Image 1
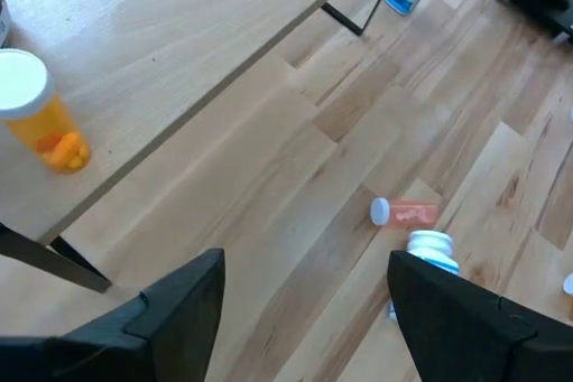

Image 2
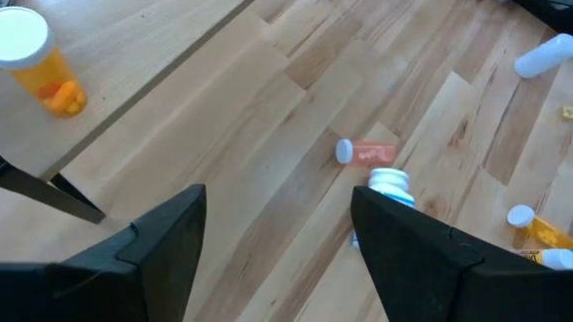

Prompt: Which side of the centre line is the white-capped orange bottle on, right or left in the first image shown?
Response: Left

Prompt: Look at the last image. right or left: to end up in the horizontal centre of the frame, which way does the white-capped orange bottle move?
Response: Right

